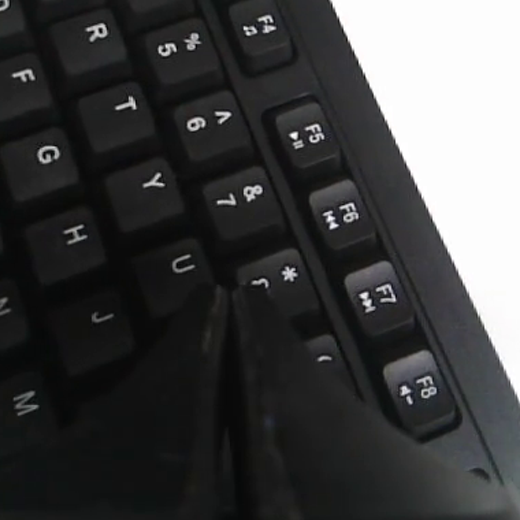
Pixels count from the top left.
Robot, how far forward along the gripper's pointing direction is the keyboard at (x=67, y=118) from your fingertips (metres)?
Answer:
0.043 m
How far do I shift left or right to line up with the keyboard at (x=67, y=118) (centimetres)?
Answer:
Left 3.5 cm
